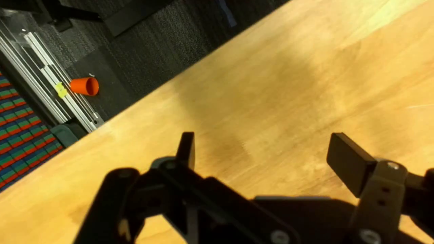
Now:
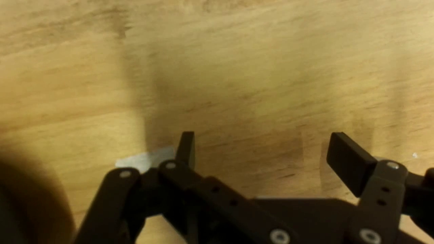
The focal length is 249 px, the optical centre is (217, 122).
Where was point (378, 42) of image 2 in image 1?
out of view
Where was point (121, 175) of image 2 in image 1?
on the gripper
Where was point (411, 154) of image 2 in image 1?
out of view
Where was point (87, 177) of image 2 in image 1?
out of view
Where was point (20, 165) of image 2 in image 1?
out of view
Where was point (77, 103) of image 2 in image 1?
hidden
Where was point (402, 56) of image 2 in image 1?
out of view
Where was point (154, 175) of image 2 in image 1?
on the gripper
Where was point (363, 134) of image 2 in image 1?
out of view
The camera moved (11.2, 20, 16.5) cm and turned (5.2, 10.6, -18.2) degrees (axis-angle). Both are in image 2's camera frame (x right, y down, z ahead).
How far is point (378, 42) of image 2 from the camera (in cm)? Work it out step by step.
Match in image 1: out of view, so can't triangulate
Depth by eye ~ 15.9 cm
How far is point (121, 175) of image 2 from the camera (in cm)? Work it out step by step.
Match in image 1: it moves with the camera, so can't triangulate
Depth by eye ~ 10.4 cm
